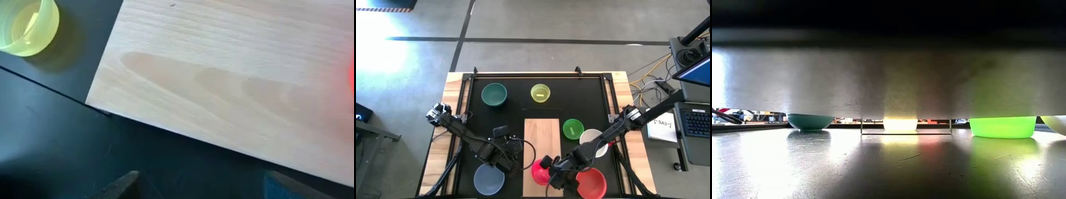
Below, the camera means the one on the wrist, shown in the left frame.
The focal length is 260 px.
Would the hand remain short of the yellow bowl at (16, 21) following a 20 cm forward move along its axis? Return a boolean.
True
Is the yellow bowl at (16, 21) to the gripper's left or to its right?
Left
